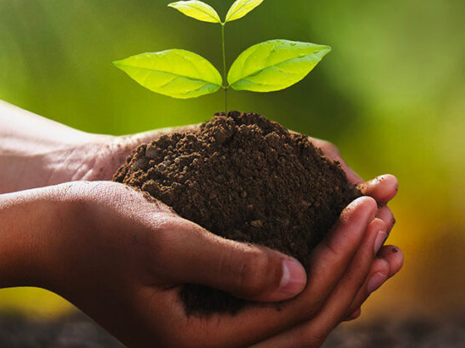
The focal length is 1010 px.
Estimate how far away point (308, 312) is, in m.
0.421
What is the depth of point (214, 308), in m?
0.405
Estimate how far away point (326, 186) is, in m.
0.454
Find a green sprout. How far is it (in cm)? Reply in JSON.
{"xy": [243, 68], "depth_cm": 45.2}
